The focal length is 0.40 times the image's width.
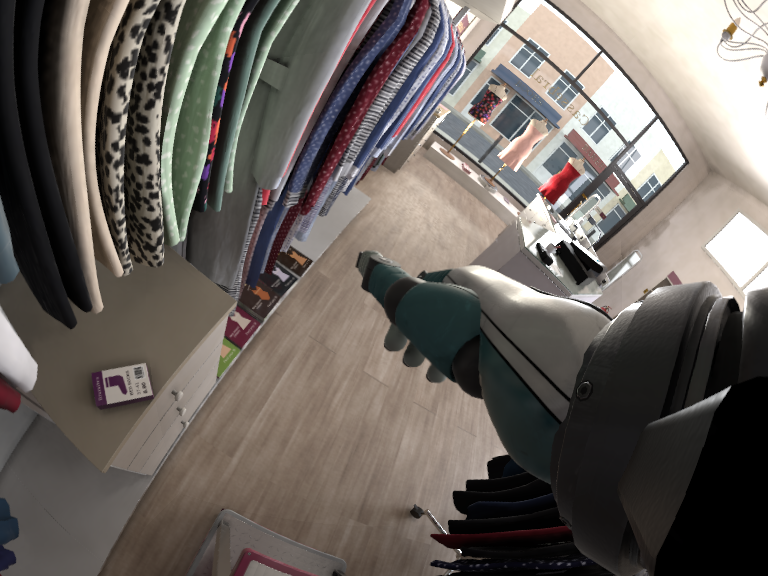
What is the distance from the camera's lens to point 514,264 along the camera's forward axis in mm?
1717

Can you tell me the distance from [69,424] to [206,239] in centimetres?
57.6

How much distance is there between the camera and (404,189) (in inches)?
131.87

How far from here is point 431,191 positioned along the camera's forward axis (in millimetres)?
3762

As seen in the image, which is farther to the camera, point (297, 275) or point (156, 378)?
point (297, 275)

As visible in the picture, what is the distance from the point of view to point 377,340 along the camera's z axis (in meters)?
1.837

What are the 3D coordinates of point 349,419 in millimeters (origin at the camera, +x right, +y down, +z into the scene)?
(-174, 662, 1425)

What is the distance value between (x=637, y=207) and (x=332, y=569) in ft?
21.393

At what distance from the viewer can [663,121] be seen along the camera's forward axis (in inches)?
120.34

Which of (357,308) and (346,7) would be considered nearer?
(346,7)

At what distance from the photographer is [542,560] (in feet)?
1.556

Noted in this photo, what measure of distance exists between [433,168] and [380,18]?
426.0 cm

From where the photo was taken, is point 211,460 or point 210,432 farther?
point 210,432

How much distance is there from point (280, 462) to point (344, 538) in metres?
0.460

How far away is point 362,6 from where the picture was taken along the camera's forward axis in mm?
321

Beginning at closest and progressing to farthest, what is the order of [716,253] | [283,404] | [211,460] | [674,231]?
[211,460] < [283,404] < [716,253] < [674,231]

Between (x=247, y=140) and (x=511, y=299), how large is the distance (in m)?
0.617

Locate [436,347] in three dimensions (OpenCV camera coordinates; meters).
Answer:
(0.017, 0.019, 0.095)

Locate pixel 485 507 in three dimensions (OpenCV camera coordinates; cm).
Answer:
(33.1, 71.5, 77.0)

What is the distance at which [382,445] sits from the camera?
142.4cm

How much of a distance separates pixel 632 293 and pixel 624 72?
3.819m

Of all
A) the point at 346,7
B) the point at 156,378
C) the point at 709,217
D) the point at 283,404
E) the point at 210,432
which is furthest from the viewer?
the point at 709,217

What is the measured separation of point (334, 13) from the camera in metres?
0.330
